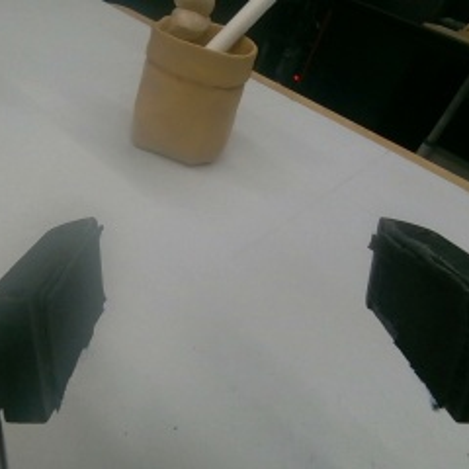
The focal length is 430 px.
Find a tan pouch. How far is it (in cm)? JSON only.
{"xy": [192, 79], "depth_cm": 24.8}
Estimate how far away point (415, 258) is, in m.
0.081
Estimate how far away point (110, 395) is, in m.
0.144
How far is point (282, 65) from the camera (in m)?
1.926
